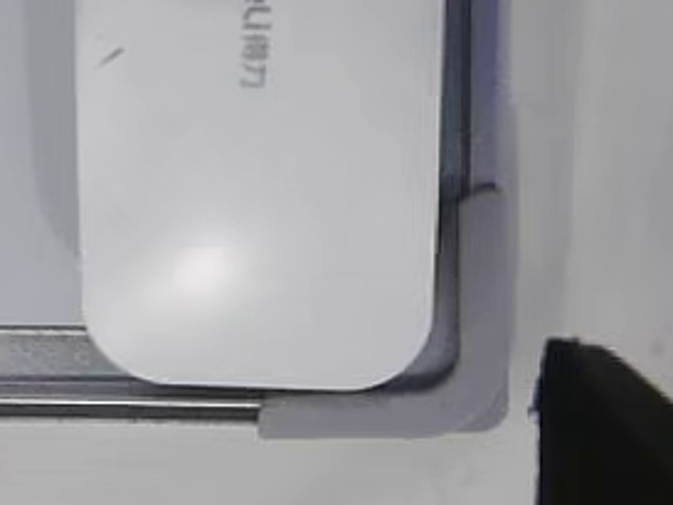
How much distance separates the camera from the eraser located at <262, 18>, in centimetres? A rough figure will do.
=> The distance between the lens and the eraser located at <262, 18> is 20 centimetres.
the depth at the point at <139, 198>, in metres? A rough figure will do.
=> From where the picture was taken, the point at <139, 198> is about 0.20 metres away.
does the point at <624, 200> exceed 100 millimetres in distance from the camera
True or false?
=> True.
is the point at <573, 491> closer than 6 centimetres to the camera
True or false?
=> False.
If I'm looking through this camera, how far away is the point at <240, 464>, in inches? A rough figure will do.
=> The depth of the point at <240, 464> is 10 inches.
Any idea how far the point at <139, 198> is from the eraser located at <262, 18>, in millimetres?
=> The vector from the point at <139, 198> to the eraser located at <262, 18> has a length of 37 millimetres.
